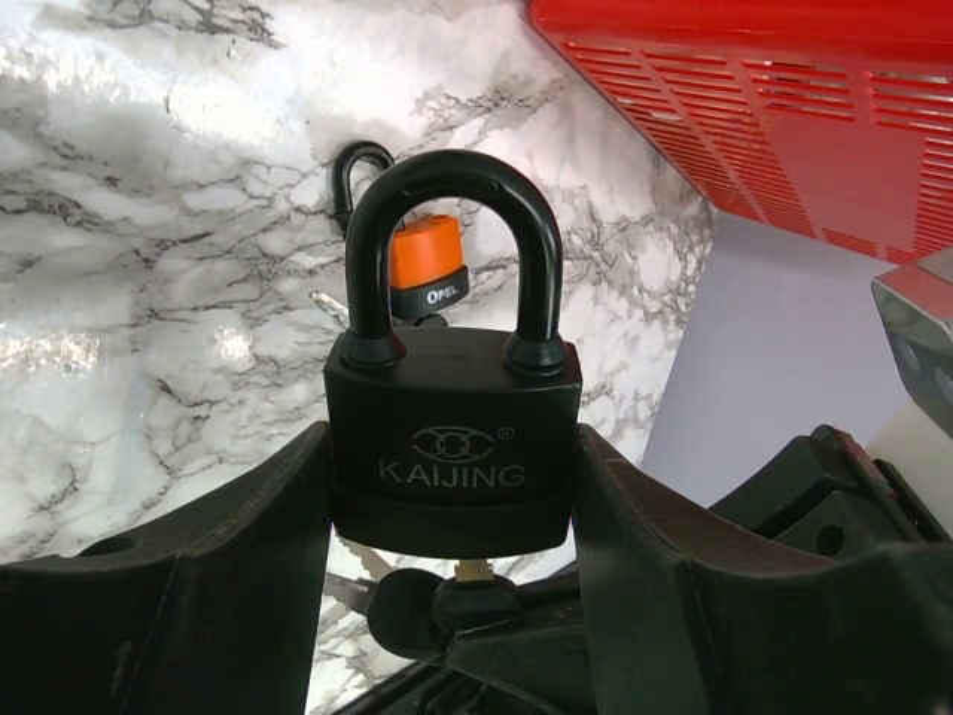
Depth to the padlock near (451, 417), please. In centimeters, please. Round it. 12 cm.
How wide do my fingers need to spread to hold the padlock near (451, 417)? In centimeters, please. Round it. 5 cm.
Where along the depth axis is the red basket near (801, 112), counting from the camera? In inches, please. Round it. 11 in.
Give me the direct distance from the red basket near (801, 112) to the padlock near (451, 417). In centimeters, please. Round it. 26 cm.
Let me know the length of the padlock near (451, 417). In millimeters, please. 84 mm.
